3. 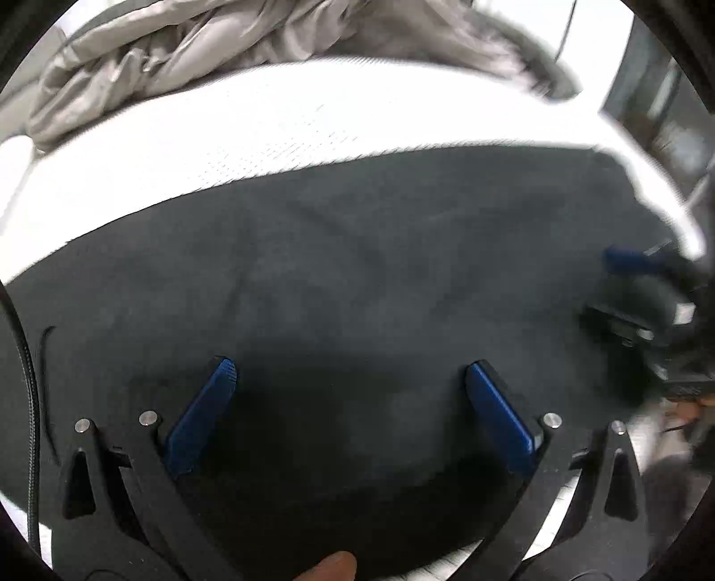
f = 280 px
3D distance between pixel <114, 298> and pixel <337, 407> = 15.5 centimeters
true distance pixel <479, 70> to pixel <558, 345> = 65.0 centimeters
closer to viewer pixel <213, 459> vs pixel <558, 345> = Pixel <213, 459>
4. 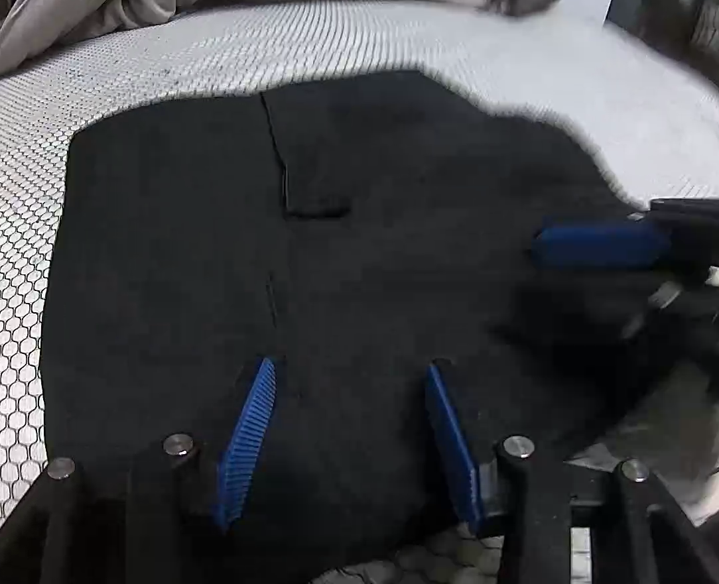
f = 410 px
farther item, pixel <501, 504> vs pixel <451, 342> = Pixel <451, 342>
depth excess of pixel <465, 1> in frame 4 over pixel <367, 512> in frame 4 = 55.4 centimeters
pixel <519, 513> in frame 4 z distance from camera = 6.4 centimeters
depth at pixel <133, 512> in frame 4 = 6.1 centimeters
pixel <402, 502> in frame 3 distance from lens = 10.0 centimeters
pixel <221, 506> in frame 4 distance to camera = 6.8 centimeters
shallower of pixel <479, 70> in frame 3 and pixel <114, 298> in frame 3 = Pixel <114, 298> in frame 3
